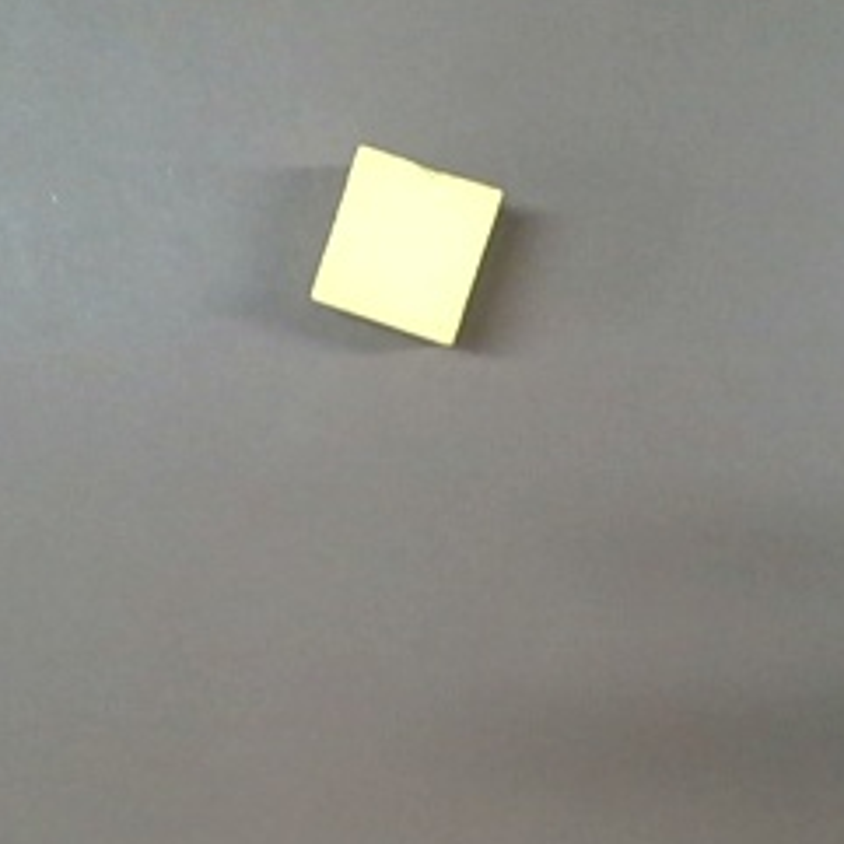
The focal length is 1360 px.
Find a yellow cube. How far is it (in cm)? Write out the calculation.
Location: (414, 229)
Edge pixels: (379, 324), (431, 168)
Apparent span = sqrt((431 - 379)**2 + (324 - 168)**2) = 164 px
Real span ~ 6.3 cm
Depth = focal length * real span / apparent span = 1360 * 6.3 / 164 = 52.2 cm
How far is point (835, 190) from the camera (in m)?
0.588
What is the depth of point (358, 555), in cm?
61.1
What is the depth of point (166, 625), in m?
0.614
